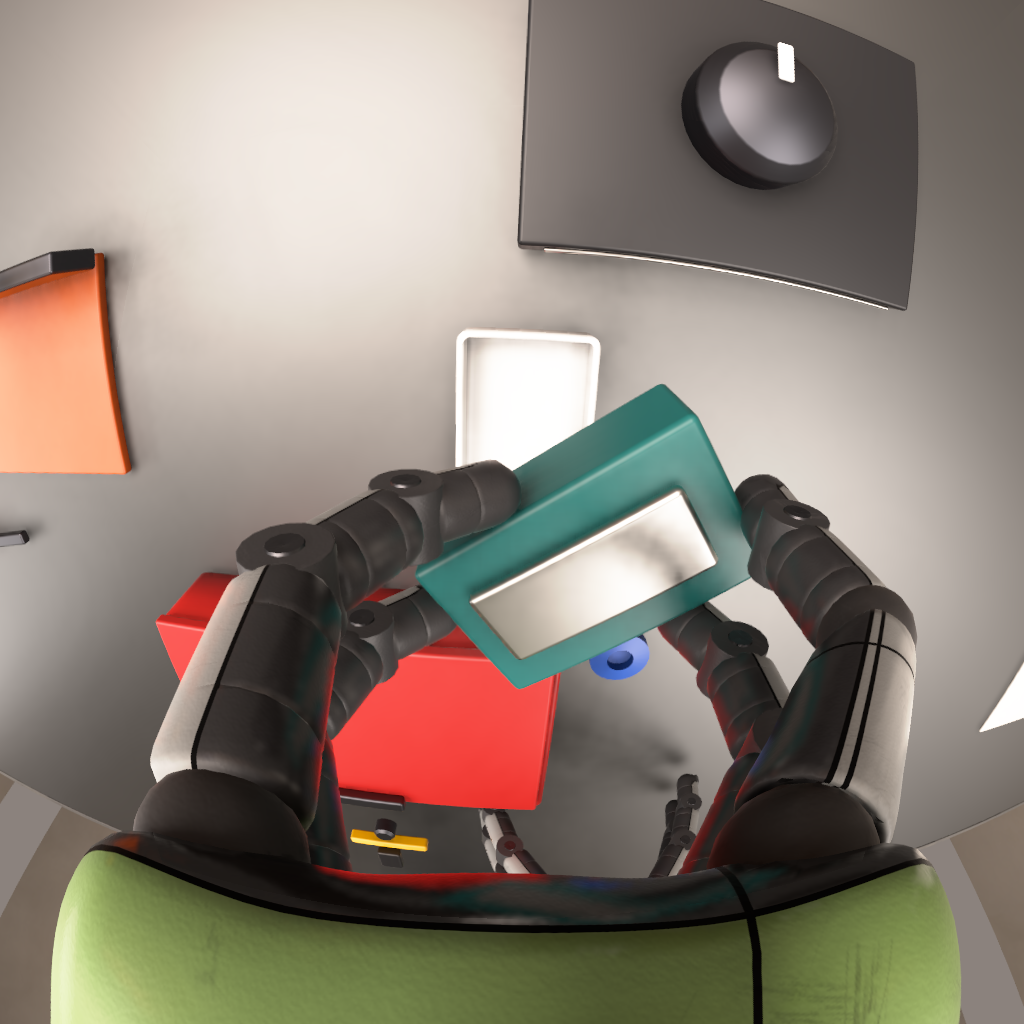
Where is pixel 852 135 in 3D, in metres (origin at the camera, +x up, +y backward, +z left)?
(0.159, -0.144, -0.144)

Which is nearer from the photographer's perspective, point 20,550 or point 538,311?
point 538,311

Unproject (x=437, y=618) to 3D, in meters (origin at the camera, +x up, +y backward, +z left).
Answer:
(-0.028, -0.133, 0.020)

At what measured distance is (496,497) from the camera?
0.380 feet

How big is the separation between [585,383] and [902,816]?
664 mm

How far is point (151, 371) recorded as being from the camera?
0.227 m

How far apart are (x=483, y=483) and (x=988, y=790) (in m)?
0.875

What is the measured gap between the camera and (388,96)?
172 millimetres

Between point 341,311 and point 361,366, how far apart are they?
0.028 metres

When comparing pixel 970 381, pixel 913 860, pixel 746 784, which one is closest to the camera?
pixel 913 860

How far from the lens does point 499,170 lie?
0.189m

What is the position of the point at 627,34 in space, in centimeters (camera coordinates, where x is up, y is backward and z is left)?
(18.2, -13.5, -4.4)

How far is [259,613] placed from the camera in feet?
0.204

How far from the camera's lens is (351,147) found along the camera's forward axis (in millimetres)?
183

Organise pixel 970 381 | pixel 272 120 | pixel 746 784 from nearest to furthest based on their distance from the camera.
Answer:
pixel 746 784
pixel 272 120
pixel 970 381

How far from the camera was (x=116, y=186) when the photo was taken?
0.589ft

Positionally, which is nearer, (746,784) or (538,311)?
(746,784)

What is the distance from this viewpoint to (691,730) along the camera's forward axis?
0.334m

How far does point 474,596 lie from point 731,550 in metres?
0.066

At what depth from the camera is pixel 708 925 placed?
2.6 centimetres

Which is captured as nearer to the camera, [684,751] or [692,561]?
[692,561]

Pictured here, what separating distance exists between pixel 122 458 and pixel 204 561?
3.21 inches

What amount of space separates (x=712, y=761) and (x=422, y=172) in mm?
427
